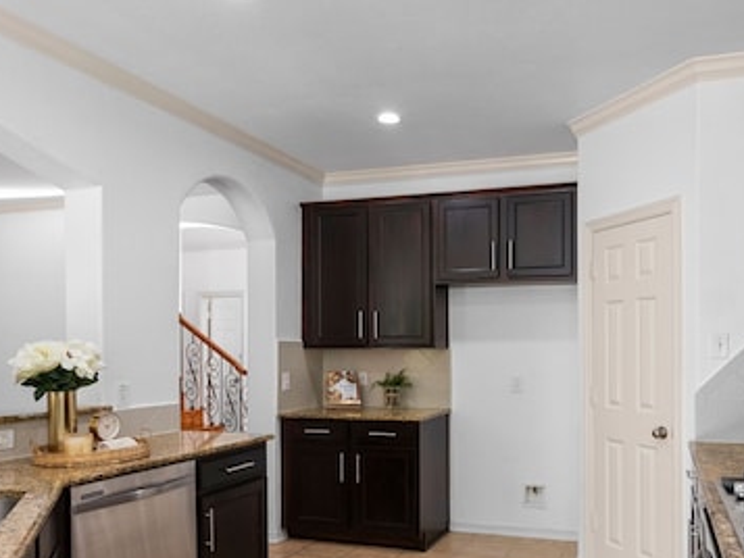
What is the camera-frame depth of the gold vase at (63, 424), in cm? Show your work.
Edges: (61, 391), (62, 451)
Actual size across the line of sight ≈ 24.4 cm
Size in pixels = sqrt((62 - 61)^2 + (451 - 391)^2) = 60 px
Focal length ≈ 640 px
Depth = focal length * actual size / size in pixels = 640 * 24.4 / 60 = 260.3 cm
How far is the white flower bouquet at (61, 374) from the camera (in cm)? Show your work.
Edges: (13, 378), (101, 356)
Actual size across the line of sight ≈ 35.3 cm
Size in pixels = sqrt((101 - 13)^2 + (378 - 356)^2) = 91 px
Depth = focal length * actual size / size in pixels = 640 * 35.3 / 91 = 248.3 cm
